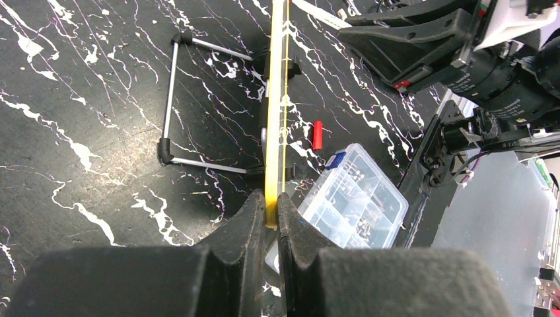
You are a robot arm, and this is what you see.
What's the left-right separation from the fingertips to the red marker? In cm, please.
6.4 centimeters right
From this vantage point, how far off is the red marker? In cm, please.
40.7 centimeters
